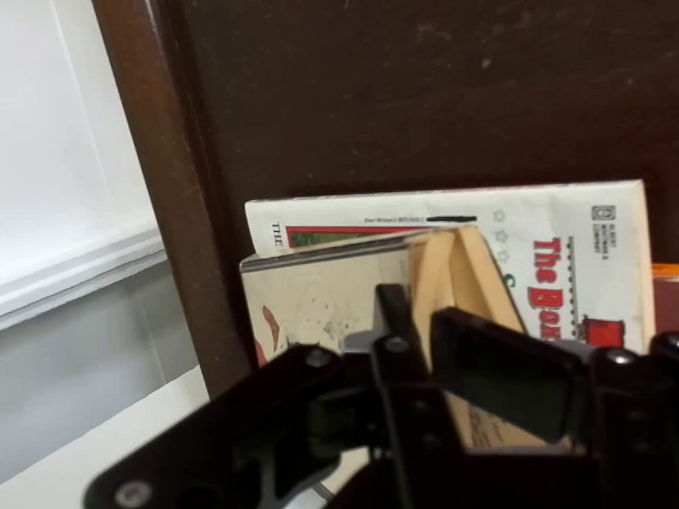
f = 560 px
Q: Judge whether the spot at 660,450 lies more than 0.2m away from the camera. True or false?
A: False.
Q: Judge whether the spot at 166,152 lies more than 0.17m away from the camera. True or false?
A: True.
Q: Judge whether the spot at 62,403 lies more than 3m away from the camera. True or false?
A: False.
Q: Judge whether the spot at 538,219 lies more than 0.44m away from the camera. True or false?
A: False.
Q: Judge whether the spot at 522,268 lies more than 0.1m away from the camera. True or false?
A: True.
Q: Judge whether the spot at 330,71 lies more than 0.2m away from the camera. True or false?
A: True.
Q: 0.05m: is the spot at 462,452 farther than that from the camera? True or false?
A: True.
